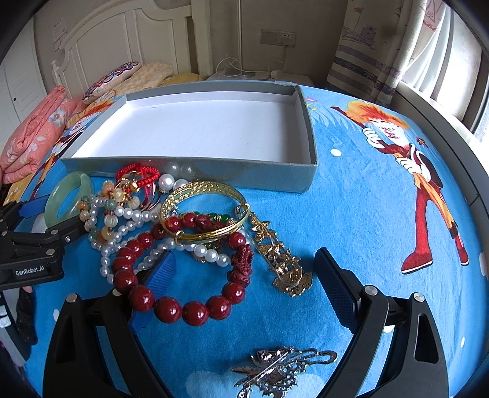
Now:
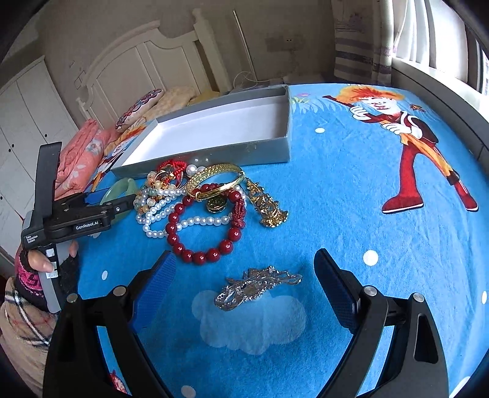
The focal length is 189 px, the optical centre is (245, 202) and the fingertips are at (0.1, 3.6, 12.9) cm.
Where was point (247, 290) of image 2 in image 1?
[269, 379]
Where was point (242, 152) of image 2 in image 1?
[244, 170]
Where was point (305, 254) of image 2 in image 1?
[328, 328]
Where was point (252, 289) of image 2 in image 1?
[273, 378]
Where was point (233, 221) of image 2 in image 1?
[232, 274]
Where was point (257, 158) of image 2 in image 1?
[264, 182]
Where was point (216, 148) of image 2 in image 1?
[206, 159]
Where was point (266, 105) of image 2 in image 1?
[264, 103]
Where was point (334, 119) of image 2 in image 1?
[349, 140]
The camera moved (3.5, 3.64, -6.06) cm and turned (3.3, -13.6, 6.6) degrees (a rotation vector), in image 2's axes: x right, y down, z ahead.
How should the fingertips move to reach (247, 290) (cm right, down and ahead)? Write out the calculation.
Match in image 1: (269, 379)
Lens distortion: too large to triangulate
Depth ~ 11.5 cm
Right of the camera ~ 0.1 cm
Down from the camera ~ 5.8 cm
Offset = (right, down, depth) - fingertips = (0.1, 5.8, 11.5) - (0.1, 3.6, 12.9) = (0.0, 2.2, -1.4) cm
Between the fingers? maybe
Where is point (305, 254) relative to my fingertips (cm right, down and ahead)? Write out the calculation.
Match in image 1: (328, 328)
Lens distortion: too large to triangulate
Depth ~ 13.0 cm
Right of the camera ~ 4.3 cm
Down from the camera ~ 3.8 cm
Offset = (right, down, depth) - fingertips = (4.3, 3.8, 13.0) - (0.1, 3.6, 12.9) = (4.2, 0.2, 0.1) cm
Between the fingers? maybe
